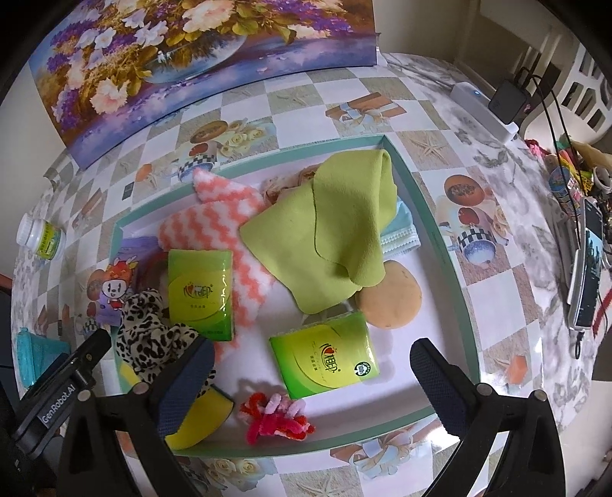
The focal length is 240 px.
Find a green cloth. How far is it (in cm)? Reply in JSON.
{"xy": [332, 225], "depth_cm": 13.0}
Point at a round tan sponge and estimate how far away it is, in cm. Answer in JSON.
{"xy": [390, 294], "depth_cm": 16.0}
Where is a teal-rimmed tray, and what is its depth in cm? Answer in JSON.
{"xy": [440, 246], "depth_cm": 15.9}
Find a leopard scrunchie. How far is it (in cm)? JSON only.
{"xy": [147, 329], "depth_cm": 11.6}
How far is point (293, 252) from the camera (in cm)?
15.0
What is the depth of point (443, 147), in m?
0.214
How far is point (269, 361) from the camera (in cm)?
16.8
